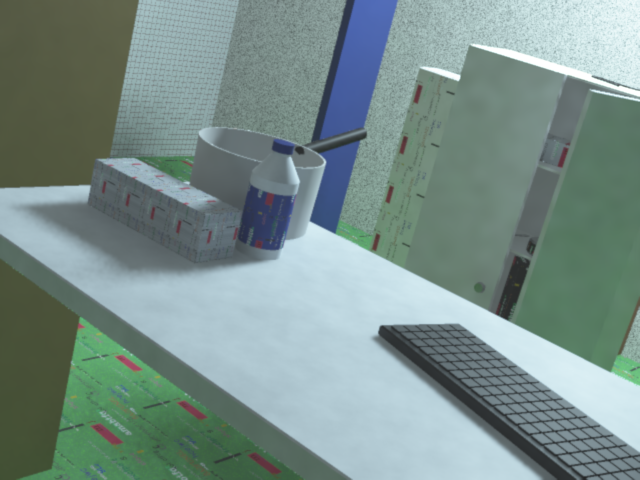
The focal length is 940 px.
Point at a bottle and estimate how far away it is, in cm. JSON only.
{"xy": [269, 204], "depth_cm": 127.4}
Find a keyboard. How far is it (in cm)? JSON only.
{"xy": [516, 403], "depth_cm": 101.6}
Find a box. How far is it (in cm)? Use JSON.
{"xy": [165, 209], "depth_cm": 124.2}
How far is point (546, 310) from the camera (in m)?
2.03
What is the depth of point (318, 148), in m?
1.54
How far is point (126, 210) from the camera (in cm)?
128.8
